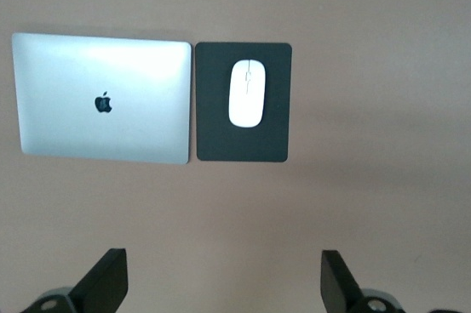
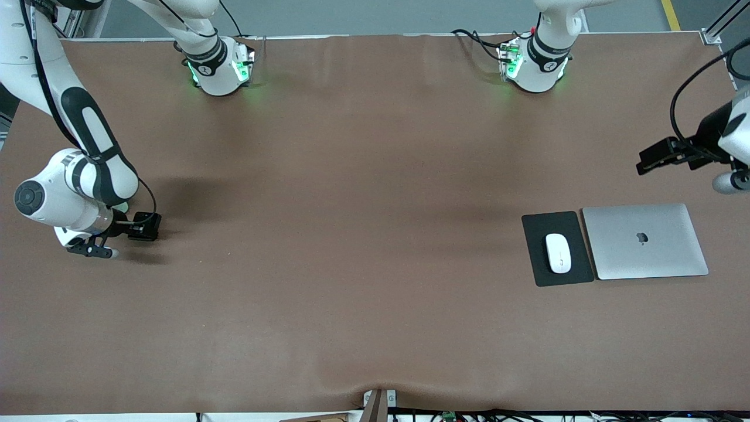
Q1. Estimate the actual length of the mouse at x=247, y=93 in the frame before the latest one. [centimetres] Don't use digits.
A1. twelve centimetres

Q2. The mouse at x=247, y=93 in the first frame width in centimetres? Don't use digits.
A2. six centimetres

